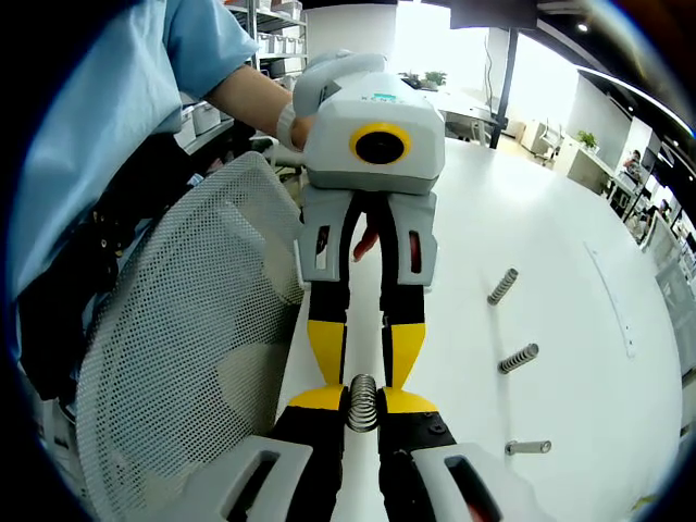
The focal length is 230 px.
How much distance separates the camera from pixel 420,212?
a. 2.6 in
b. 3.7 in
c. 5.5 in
c.
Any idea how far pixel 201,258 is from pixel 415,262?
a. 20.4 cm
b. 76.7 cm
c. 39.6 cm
a.
